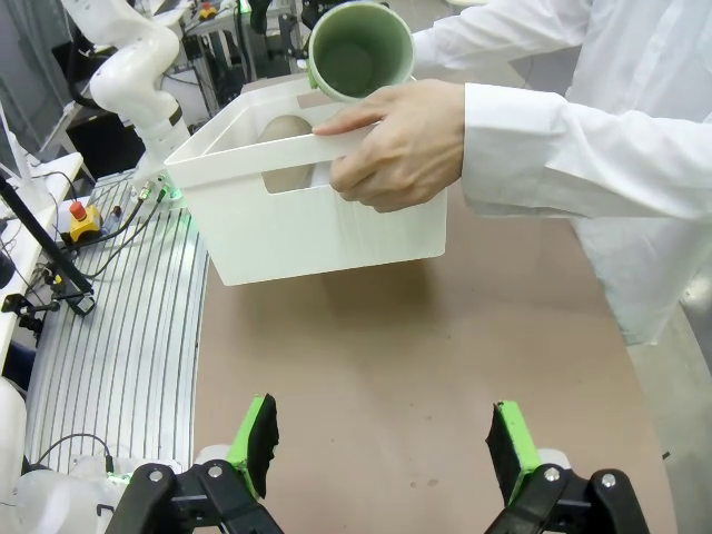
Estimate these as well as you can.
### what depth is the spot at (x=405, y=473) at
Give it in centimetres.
Looks like 41.8 cm.

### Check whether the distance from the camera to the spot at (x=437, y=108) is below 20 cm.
No.

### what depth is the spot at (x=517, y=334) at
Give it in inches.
19.8 in, roughly.

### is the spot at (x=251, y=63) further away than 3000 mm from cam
No.

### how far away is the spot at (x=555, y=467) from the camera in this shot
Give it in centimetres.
Around 8.4 cm.

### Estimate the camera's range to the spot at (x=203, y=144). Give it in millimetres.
427 mm or so.

